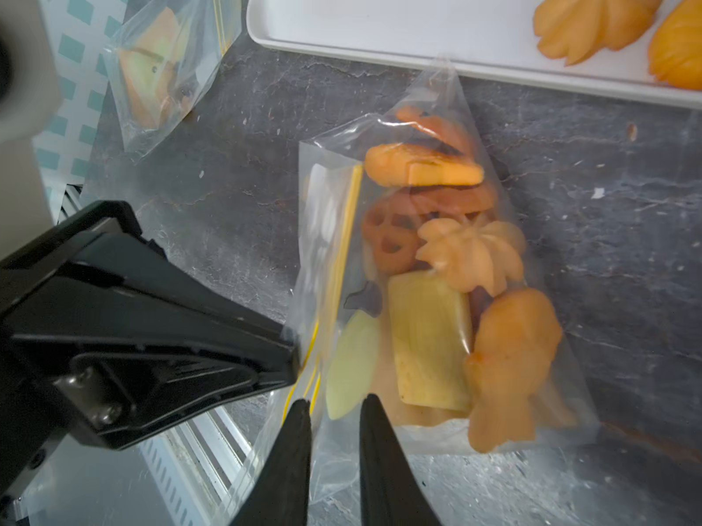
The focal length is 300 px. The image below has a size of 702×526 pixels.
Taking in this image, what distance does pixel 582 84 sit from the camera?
0.134 metres

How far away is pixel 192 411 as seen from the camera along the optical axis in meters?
0.103

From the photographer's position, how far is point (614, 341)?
0.129m

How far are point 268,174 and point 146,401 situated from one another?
0.176m

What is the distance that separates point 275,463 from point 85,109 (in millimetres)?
694

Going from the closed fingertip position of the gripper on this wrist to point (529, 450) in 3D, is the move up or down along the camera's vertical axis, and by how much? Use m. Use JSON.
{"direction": "down", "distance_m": 0.030}

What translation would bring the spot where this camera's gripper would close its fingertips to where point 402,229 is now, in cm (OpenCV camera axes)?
(2.7, -6.1, 2.6)

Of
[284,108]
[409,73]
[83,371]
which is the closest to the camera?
[83,371]

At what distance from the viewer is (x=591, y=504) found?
0.426 ft

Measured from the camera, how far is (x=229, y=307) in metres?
0.097

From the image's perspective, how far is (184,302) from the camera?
0.091 m

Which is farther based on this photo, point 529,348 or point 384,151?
point 384,151

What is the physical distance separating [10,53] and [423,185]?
128mm

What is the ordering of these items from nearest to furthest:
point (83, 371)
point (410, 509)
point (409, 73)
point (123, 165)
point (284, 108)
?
point (410, 509) < point (83, 371) < point (409, 73) < point (284, 108) < point (123, 165)

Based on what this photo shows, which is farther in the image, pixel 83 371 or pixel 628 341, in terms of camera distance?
pixel 628 341

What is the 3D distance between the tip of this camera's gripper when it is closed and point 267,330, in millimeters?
35

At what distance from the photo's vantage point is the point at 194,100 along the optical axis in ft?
0.964

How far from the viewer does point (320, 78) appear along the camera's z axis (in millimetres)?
214

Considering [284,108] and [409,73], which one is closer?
[409,73]

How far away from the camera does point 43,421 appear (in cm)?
9.1

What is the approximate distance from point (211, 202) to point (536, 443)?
287 mm

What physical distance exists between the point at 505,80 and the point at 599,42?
0.036m

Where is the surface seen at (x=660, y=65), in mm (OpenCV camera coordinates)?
(113, -68, 114)

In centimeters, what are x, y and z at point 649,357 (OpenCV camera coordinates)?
(11.5, 3.4, 12.3)

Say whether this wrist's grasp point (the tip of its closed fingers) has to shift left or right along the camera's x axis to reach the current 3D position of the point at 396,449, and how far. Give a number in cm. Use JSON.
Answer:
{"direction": "right", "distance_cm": 1.7}

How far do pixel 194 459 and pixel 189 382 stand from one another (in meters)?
0.218

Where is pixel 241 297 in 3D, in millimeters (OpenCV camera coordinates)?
(-93, 27, 245)
